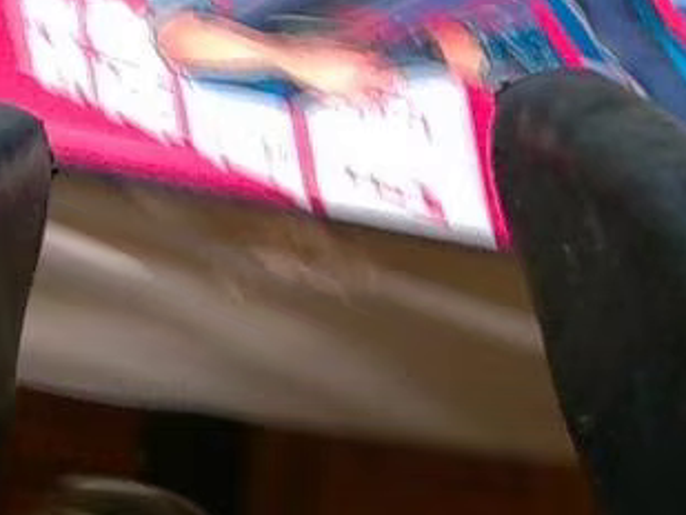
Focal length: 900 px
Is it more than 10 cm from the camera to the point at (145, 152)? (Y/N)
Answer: Y
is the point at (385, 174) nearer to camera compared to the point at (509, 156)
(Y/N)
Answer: N
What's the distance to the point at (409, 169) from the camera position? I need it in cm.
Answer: Its depth is about 23.7 cm.
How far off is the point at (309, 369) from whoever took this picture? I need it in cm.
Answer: Approximately 26.6 cm.
